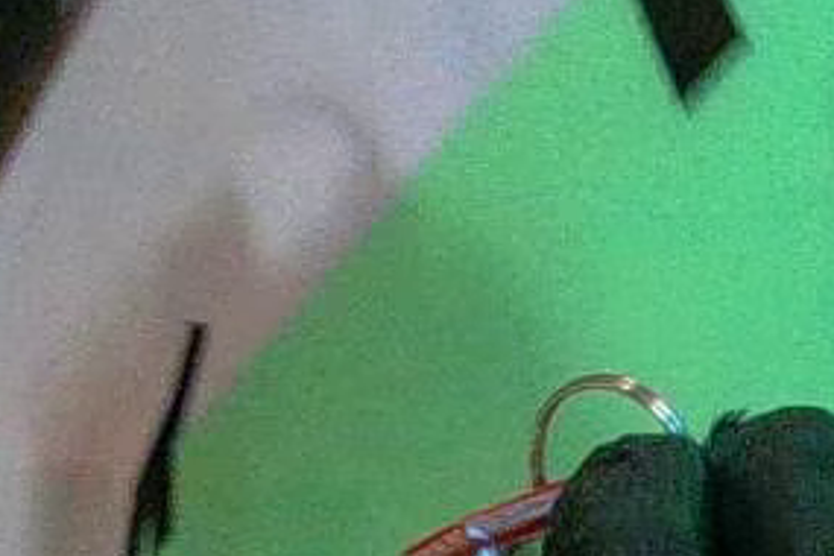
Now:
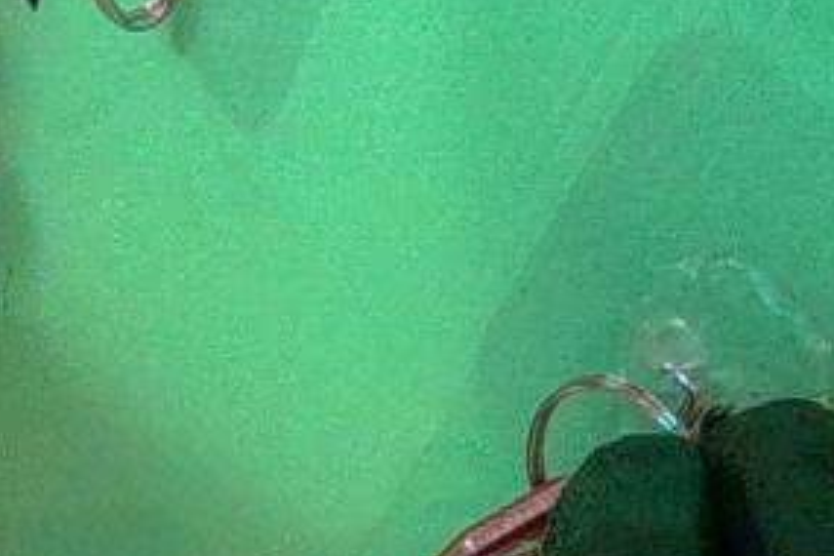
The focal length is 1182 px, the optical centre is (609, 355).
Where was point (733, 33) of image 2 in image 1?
out of view
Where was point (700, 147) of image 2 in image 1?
out of view
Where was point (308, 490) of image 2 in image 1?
out of view
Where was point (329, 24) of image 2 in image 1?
out of view
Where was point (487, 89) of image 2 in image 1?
out of view
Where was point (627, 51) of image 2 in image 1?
out of view
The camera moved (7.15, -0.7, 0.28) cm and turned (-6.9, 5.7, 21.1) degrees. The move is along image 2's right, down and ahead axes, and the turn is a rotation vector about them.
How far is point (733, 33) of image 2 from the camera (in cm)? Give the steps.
Match in image 1: out of view, so can't triangulate
Depth: about 10.7 cm
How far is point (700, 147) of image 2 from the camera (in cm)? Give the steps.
Match in image 1: out of view, so can't triangulate
Depth: about 11.1 cm
